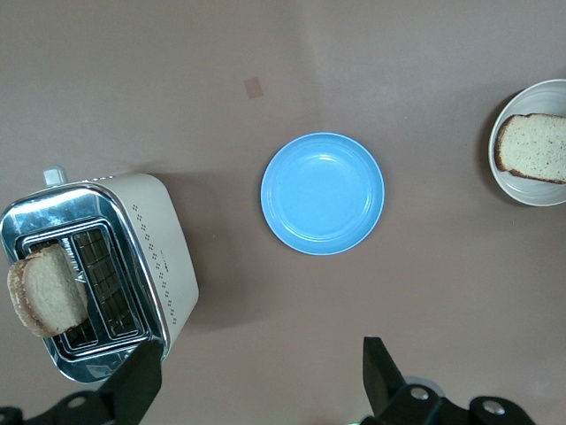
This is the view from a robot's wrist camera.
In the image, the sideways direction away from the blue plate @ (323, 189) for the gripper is left.
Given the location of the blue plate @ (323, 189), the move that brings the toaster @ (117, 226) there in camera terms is 25.6 centimetres right, 5.5 centimetres up and 17.1 centimetres forward.
